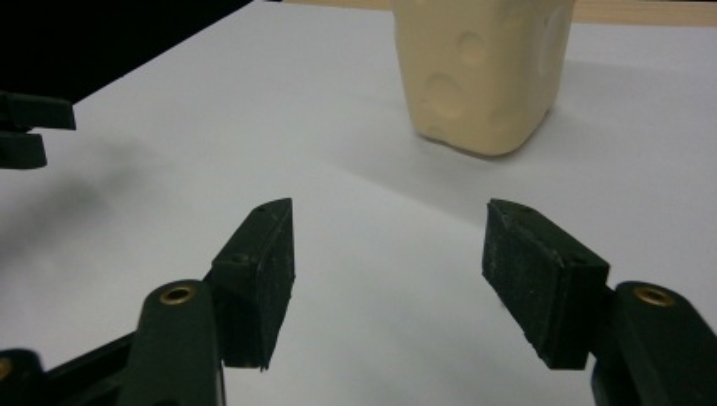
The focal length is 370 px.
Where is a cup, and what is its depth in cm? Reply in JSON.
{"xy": [479, 46], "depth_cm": 17.9}
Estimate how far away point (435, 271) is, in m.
0.19
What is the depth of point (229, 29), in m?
0.53
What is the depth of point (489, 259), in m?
0.10
